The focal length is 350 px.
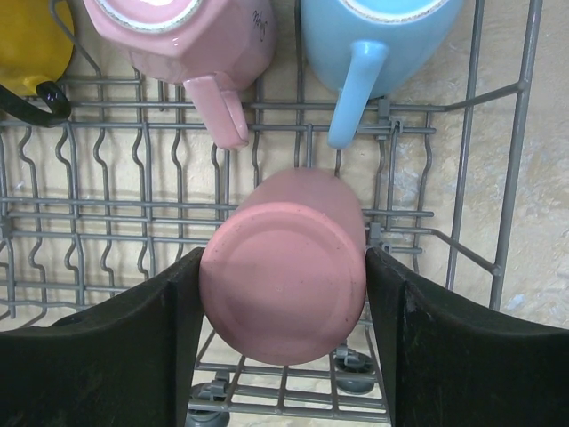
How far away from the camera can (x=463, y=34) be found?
0.231m

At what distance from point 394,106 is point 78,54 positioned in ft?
0.752

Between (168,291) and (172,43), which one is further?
(172,43)

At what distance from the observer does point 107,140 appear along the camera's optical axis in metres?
0.261

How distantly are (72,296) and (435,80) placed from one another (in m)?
0.325

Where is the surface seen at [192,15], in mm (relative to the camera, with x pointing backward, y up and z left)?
(-131, 77, 37)

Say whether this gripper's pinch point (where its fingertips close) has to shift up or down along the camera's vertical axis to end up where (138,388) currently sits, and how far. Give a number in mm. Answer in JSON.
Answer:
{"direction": "down", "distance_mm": 23}

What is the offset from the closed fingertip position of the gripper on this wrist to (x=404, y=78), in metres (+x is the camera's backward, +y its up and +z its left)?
(-0.040, 0.092, -0.064)

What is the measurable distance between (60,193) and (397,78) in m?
0.259

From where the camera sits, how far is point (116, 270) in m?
0.280

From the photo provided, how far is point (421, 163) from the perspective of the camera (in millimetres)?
248

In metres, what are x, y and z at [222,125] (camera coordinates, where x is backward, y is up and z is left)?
(-0.189, 0.050, 0.037)

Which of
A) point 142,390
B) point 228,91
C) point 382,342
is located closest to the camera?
point 142,390

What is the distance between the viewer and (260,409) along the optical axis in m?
0.187

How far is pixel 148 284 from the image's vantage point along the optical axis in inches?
4.01

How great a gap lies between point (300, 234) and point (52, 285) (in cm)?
26.2

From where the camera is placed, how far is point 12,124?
0.857 ft

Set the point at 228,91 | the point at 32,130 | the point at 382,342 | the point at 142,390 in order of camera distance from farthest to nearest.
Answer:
the point at 32,130 → the point at 228,91 → the point at 382,342 → the point at 142,390

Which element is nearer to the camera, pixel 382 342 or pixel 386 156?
pixel 382 342

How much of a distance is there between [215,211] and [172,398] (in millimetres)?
178

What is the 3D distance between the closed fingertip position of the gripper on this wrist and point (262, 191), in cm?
3.0

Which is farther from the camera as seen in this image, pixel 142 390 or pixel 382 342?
pixel 382 342

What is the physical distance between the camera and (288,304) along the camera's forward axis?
0.408 feet

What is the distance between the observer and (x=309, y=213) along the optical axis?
11.9 centimetres

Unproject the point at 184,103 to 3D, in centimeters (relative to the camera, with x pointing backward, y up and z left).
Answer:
(-25.0, 8.2, 7.6)

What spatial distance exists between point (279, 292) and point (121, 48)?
119mm

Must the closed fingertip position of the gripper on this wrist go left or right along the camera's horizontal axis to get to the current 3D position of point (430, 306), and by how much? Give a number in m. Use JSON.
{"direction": "right", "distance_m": 0.035}
